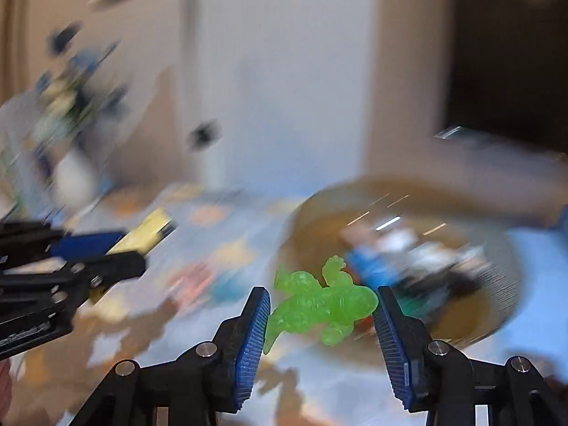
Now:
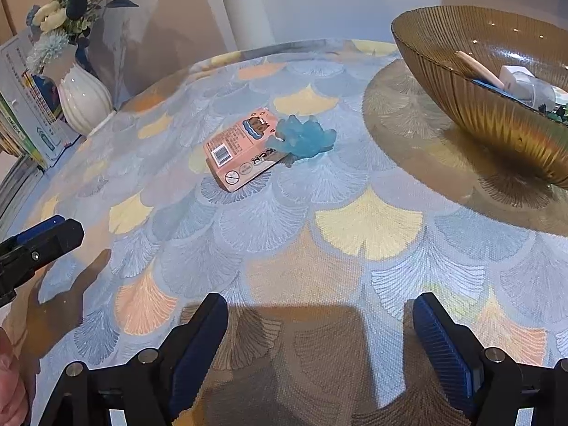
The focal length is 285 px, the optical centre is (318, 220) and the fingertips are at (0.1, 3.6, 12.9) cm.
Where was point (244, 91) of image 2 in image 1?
[197, 233]
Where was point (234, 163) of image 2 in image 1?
[184, 300]
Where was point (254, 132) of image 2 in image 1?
[198, 280]
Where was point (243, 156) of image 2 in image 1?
[190, 297]
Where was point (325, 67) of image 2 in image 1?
[258, 221]
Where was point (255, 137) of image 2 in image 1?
[199, 285]
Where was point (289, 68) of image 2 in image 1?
[232, 218]
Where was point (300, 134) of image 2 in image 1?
[226, 288]
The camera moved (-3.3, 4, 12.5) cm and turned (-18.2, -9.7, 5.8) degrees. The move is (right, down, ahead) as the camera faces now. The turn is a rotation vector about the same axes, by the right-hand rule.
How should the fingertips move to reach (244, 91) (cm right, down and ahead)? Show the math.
Match in image 1: (197, 233)
Lens distortion: too large to triangulate
Estimated depth ≈ 25.6 cm
Right of the camera ≈ -7.4 cm
Down from the camera ≈ -12.9 cm
Offset = (right, down, depth) - fingertips = (-7.4, -12.9, 25.6) - (0.1, 3.6, 12.9) = (-7.5, -16.5, 12.7) cm
Between the fingers? no
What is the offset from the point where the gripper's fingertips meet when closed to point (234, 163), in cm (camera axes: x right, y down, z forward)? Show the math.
Match in image 1: (184, 300)
Lens distortion: too large to triangulate
Estimated depth ≈ 17.9 cm
Right of the camera ≈ -5.5 cm
Down from the camera ≈ -3.7 cm
Offset = (right, down, depth) - fingertips = (-5.5, -3.7, 17.9) - (0.1, 3.6, 12.9) = (-5.6, -7.3, 5.0) cm
Between the fingers? no
